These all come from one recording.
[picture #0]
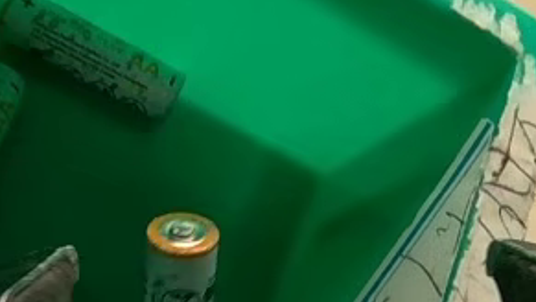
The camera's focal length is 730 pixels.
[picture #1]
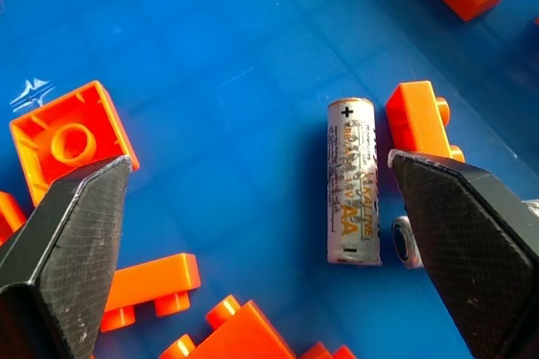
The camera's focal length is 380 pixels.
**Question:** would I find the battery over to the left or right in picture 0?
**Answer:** Left.

